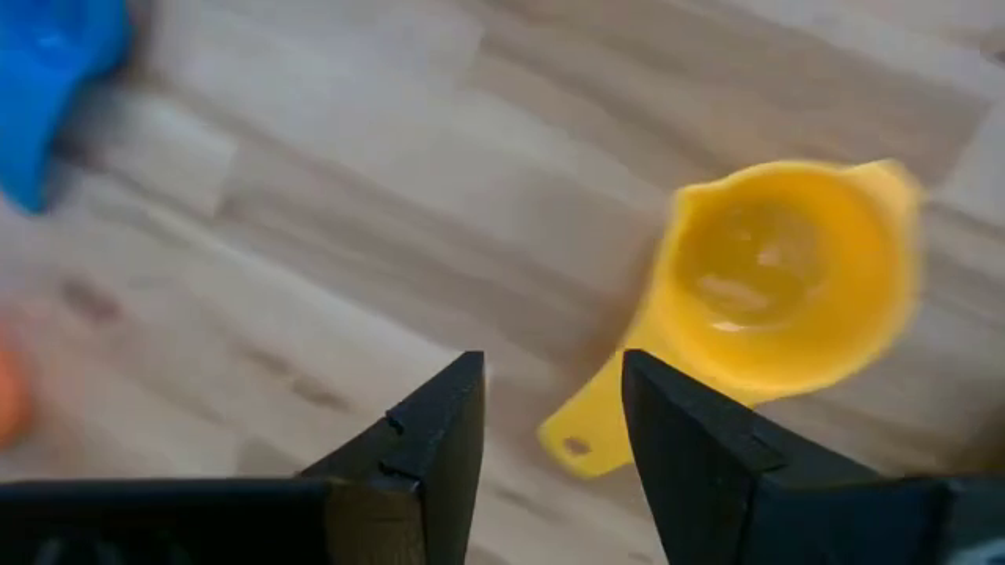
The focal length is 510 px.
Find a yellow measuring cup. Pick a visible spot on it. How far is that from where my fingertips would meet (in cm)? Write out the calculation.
Where the fingertips would meet: at (562, 370), depth ≈ 10.9 cm
Yellow measuring cup: at (776, 305), depth ≈ 18.7 cm
Ahead = object depth − fingertip depth = 18.7 − 10.9 = 7.8 cm
Right of the fingertips ≈ 8.7 cm
Down from the fingertips ≈ -1.1 cm
Straight-line distance = √(ahead² + right² + down²) = √(7.8² + 8.7² + (-1.1)²) = 11.7 cm
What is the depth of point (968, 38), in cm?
16.4
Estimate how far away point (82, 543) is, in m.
0.036
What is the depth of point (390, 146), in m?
0.209
